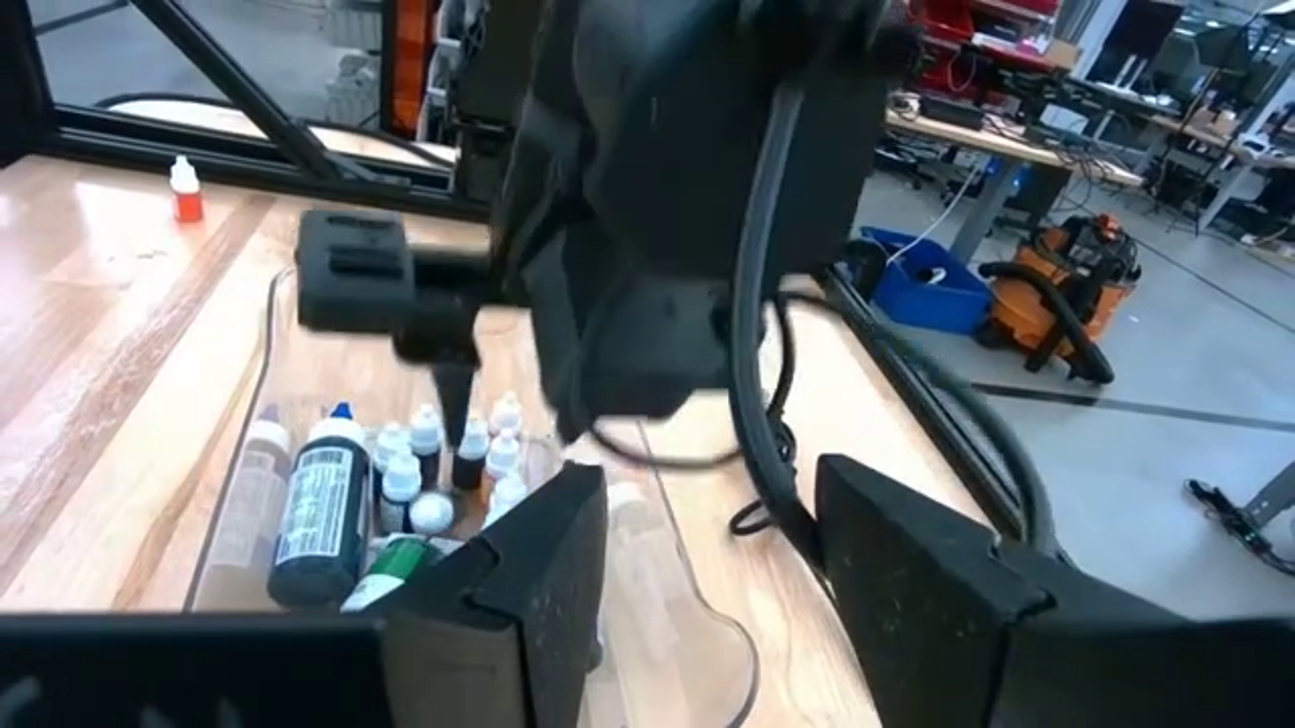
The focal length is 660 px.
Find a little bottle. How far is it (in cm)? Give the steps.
Location: (187, 191)
Opposite edges: (181, 156), (190, 222)
Span in pixels = √((190 - 181)² + (222 - 156)²) = 67 px
Physical span ≈ 4.8 cm
Distance = focal length · physical span / span in pixels = 660 · 4.8 / 67 = 47.3 cm
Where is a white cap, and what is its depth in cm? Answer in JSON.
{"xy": [434, 506], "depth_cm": 31.0}
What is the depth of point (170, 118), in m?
0.598
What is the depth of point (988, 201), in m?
2.945
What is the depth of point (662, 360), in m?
0.193
